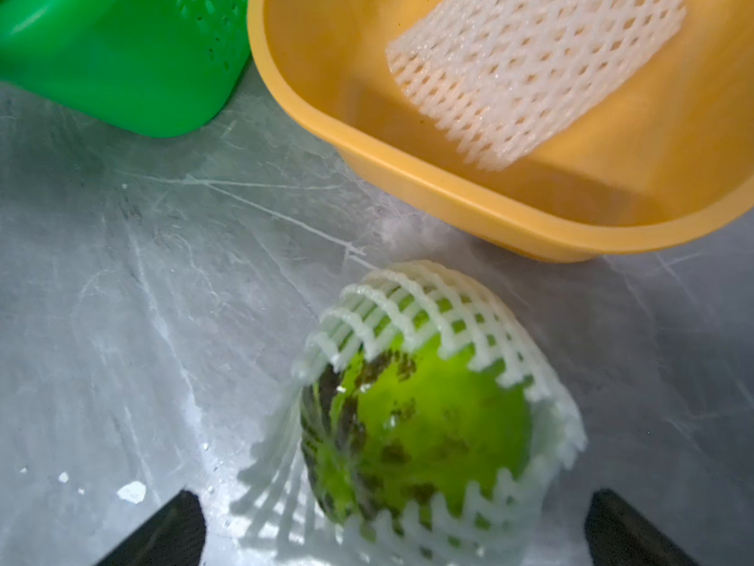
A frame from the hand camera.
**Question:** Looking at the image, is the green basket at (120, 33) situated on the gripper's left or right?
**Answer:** left

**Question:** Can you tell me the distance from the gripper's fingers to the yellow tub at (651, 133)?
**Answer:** around 170 mm

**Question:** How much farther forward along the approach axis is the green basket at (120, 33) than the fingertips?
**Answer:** around 90 mm

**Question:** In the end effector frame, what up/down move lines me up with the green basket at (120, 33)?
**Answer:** up: 101 mm

